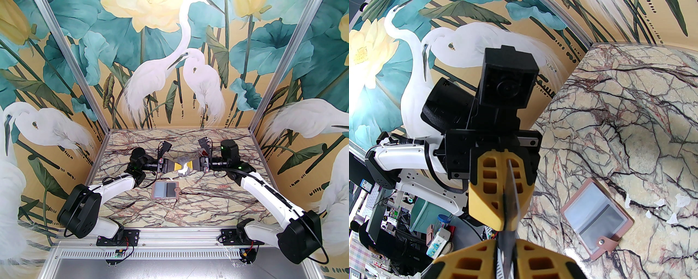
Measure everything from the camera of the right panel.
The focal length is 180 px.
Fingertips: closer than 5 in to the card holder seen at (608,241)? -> no
